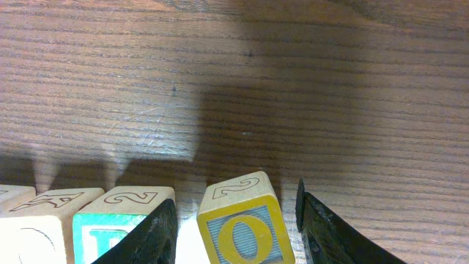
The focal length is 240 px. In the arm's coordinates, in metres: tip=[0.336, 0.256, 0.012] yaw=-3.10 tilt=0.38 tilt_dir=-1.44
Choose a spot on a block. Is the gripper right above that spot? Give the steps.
Block: at (239, 219)
Where the gripper would land: (231, 218)
Offset right in the image ≈ 0.003 m
Offset up in the image ≈ 0.004 m
Image right, in the arm's axes = (cos(yaw), sin(yaw)) = (cos(-3.10), sin(-3.10)) = (-0.999, -0.042)
Image up, in the arm's axes = (-sin(yaw), cos(yaw)) = (0.042, -0.999)
Move = offset right × image right + offset up × image up = 0.003 × (-0.999, -0.042) + 0.004 × (0.042, -0.999) = (-0.003, -0.004) m
Goal = tip + move = (0.336, 0.256) + (-0.003, -0.004) = (0.333, 0.252) m
Length of the move = √((-0.003)² + (-0.004)²) = 0.005 m
Lined up (within 0.02 m)? 0.005 < 0.02, so yes
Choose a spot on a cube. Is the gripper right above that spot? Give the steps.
Cube: at (37, 242)
Where the gripper would land: (231, 218)
Offset right in the image ≈ -0.071 m
Offset up in the image ≈ -0.006 m
Image right, in the arm's axes = (cos(yaw), sin(yaw)) = (cos(-3.10), sin(-3.10)) = (-0.999, -0.042)
Image up, in the arm's axes = (-sin(yaw), cos(yaw)) = (0.042, -0.999)
Move = offset right × image right + offset up × image up = -0.071 × (-0.999, -0.042) + (-0.006) × (0.042, -0.999) = (0.071, 0.009) m
Goal = tip + move = (0.336, 0.256) + (0.071, 0.009) = (0.407, 0.265) m
Length of the move = √(0.071² + 0.009²) = 0.072 m
Lined up (within 0.02 m)? 0.072 ≥ 0.02, so no
